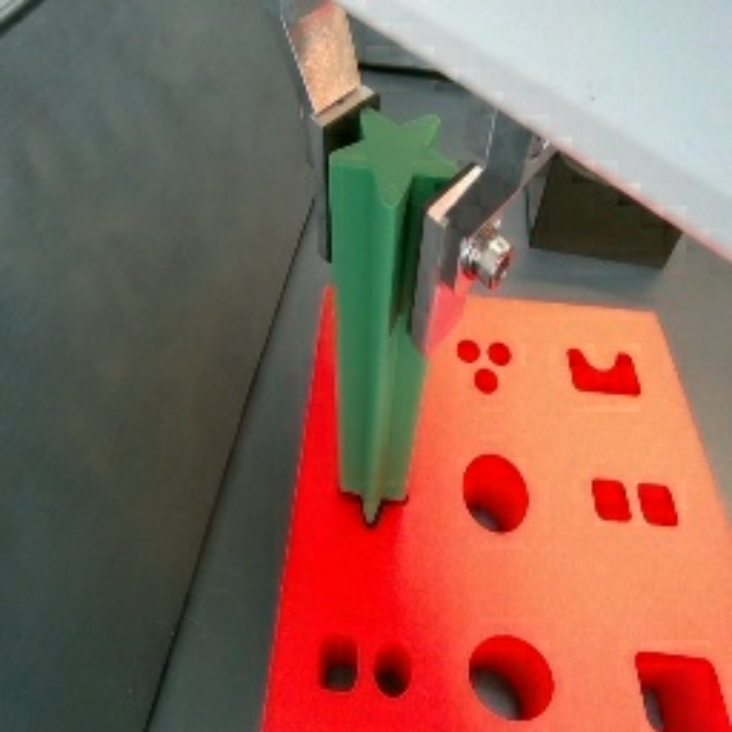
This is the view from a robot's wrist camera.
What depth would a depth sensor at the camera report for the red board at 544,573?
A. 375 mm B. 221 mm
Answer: B.
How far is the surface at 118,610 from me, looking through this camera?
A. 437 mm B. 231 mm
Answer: B.
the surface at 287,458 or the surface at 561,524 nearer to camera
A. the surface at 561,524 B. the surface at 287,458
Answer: A.
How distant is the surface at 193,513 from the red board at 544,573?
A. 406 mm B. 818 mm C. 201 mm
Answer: C.
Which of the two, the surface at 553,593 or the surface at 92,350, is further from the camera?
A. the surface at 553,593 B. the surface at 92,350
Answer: B.
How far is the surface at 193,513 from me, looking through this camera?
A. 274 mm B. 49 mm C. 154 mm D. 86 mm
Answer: A.
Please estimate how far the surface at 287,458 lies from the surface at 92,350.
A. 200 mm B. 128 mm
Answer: B.
